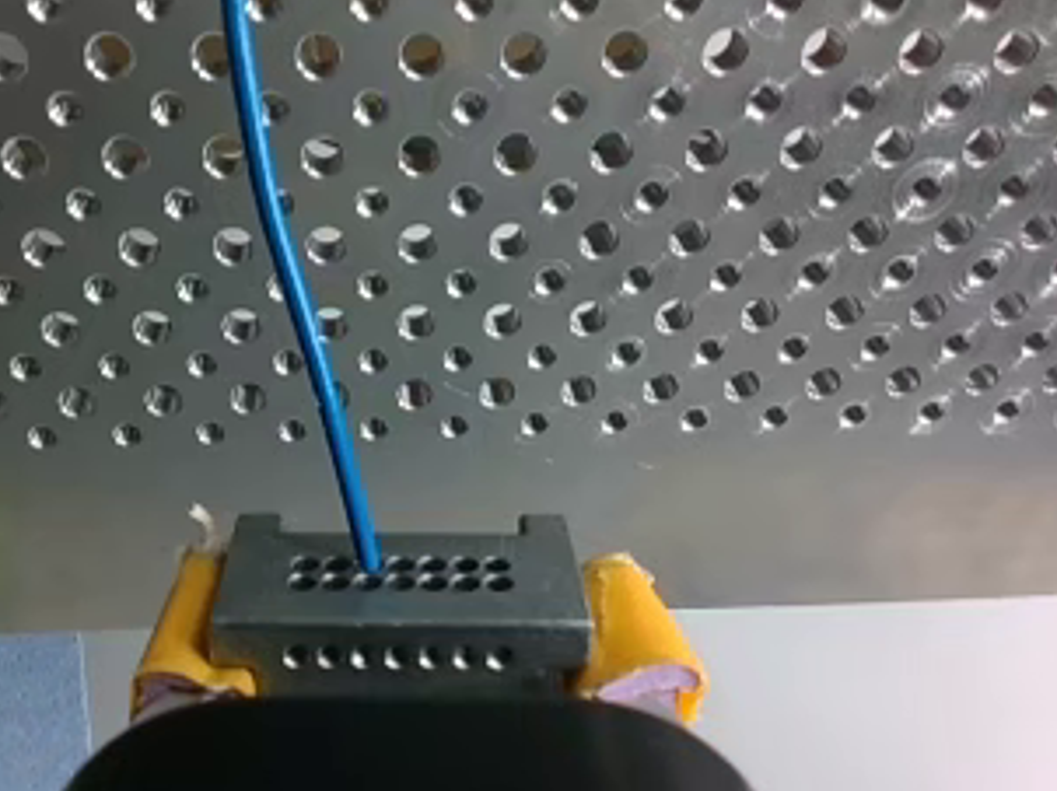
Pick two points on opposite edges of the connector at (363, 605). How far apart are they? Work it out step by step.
Actual size ~ 4.0 cm
Opposite edges: (215, 605), (582, 605)
Size in the image = 582 - 215 = 367 px
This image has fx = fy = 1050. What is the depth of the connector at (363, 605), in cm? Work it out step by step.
Distance from the camera = focal length * actual size / size in the image = 1050 * 4.0 / 367 = 11.4 cm
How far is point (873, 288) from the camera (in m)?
0.24
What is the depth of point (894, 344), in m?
0.25
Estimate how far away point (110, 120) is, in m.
0.21
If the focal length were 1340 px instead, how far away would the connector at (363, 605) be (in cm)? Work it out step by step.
Distance from the camera = focal length * actual size / size in the image = 1340 * 4.0 / 367 = 14.6 cm
